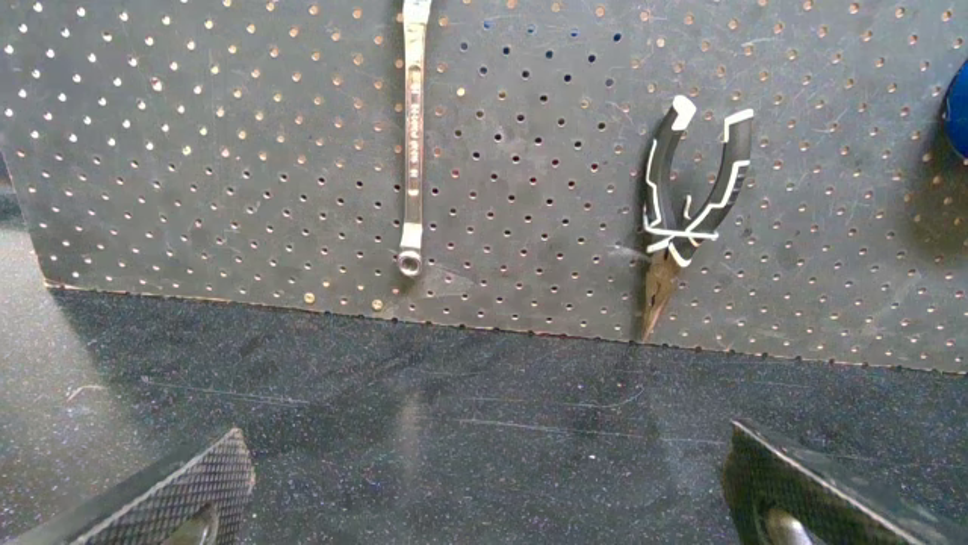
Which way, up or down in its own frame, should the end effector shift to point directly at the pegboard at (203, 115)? up
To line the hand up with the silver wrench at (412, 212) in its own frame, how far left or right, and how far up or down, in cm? left by 5.9 cm, down by 3.9 cm
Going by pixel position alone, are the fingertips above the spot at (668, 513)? yes
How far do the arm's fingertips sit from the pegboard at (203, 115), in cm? 32.0 cm
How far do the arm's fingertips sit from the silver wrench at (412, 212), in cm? 25.8 cm
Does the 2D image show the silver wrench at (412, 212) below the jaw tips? no
